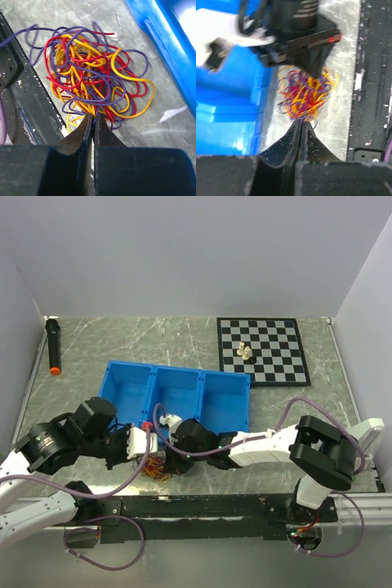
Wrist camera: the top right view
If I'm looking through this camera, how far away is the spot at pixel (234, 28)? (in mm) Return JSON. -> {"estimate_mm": 175}
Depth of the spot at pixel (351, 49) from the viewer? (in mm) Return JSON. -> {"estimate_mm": 314}
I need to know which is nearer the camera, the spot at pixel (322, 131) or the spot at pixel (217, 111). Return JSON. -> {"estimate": "spot at pixel (217, 111)"}
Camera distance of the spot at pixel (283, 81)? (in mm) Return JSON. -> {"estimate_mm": 344}
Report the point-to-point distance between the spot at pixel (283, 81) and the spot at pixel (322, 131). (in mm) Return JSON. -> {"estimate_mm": 115}
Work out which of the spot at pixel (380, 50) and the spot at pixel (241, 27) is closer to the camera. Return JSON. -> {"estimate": "spot at pixel (241, 27)"}
